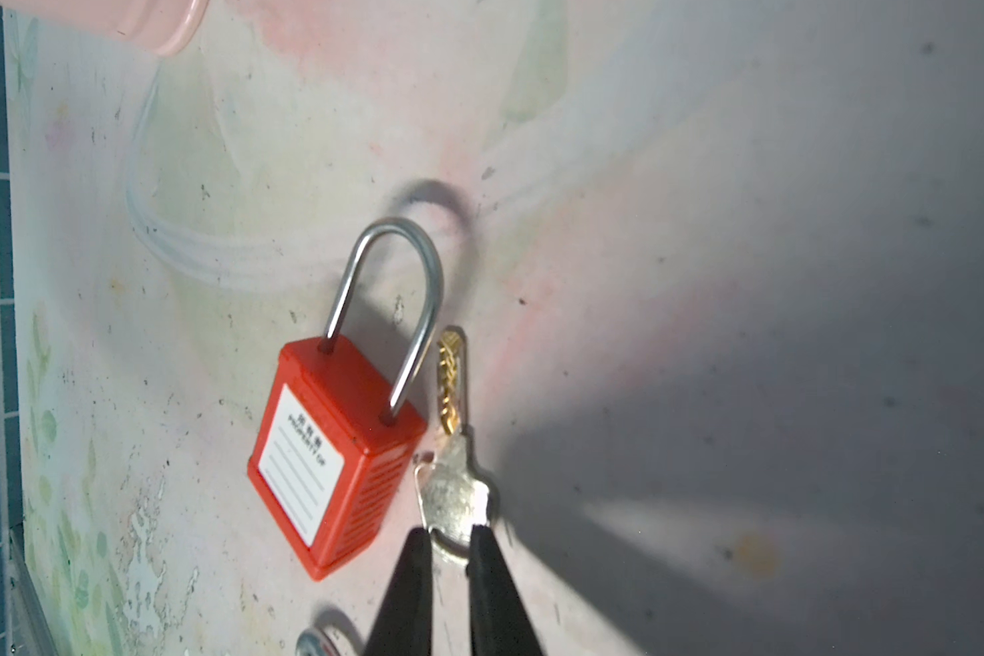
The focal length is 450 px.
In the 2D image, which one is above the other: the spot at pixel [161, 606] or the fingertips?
The fingertips.
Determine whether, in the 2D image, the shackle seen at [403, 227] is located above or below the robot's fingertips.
Above.
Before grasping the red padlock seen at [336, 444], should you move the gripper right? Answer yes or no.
no
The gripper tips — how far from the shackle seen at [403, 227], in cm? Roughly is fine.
roughly 7 cm
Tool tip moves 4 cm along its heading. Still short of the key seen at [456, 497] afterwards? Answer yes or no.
no
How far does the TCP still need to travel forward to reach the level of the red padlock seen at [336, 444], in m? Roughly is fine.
Approx. 0.02 m.
